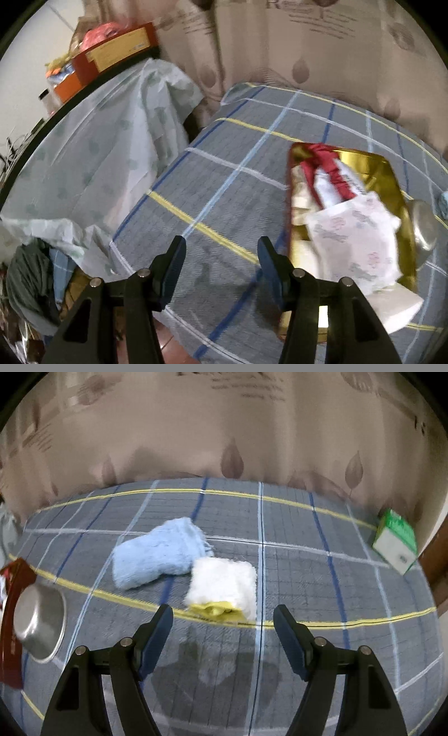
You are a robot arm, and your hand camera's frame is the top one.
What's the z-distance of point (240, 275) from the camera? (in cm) 17.5 centimeters
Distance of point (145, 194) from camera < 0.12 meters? no
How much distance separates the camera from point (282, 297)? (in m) 0.065 meters
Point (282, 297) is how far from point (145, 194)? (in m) 0.257 meters
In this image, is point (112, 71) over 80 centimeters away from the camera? no
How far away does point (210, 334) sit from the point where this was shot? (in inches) 5.3 inches
